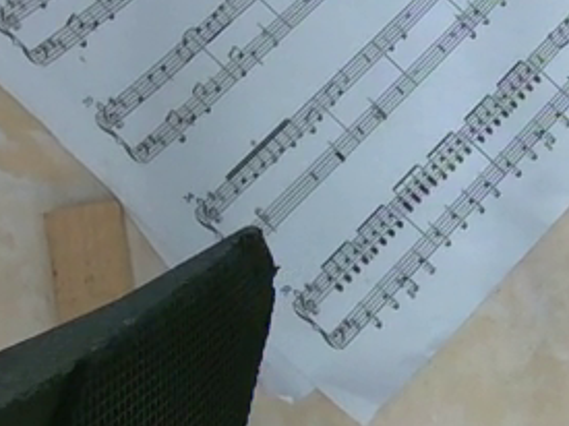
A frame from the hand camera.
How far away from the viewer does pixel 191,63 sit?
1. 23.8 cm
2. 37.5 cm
2
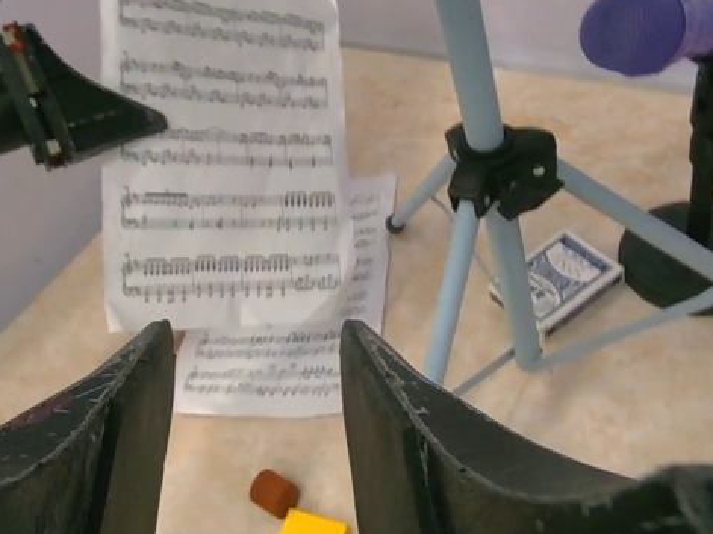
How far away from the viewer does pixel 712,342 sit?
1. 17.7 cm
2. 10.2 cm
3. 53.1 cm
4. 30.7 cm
3
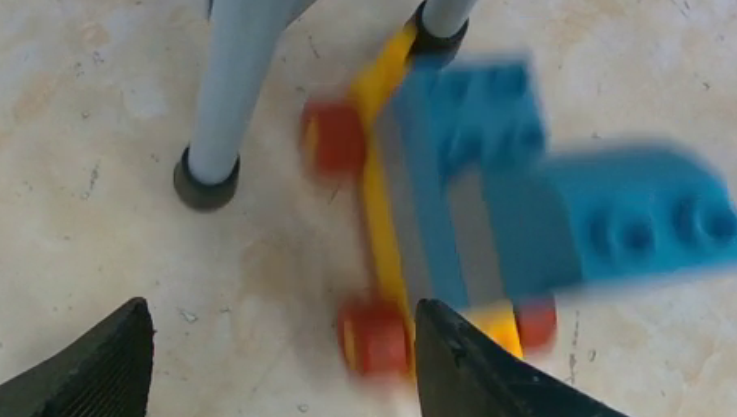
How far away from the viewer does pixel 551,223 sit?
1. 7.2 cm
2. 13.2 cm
2
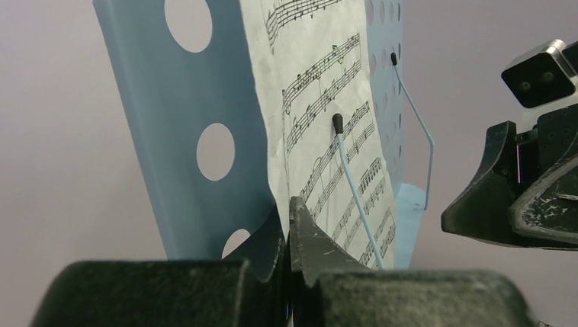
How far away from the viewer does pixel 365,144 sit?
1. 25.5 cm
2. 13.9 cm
1
